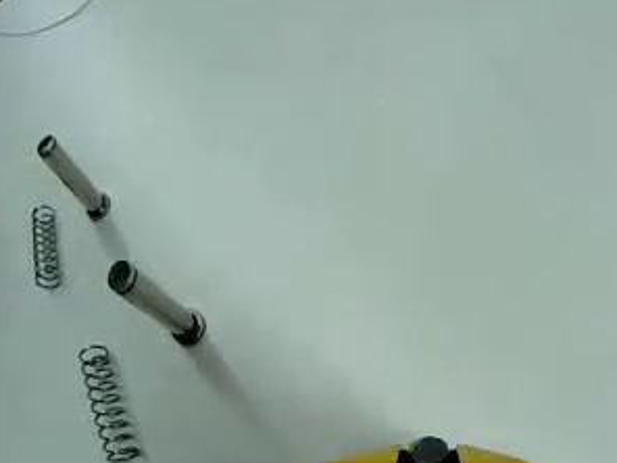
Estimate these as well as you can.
**Question:** As seen in the photo, which lies farther from the camera: the surface at (509, 138) or the surface at (134, 61)?
**Answer:** Farther: the surface at (134, 61)

**Question:** depth from camera for the surface at (274, 434)
I need it in inches.
**Answer:** Depth: 6.3 inches.

**Question:** Is the distance from the camera to the surface at (267, 222) smaller than the distance from the camera to the surface at (330, 46)?
**Answer:** yes

**Question:** Which is the more distant of the surface at (353, 386) and the surface at (292, 236)?
**Answer:** Farther: the surface at (292, 236)

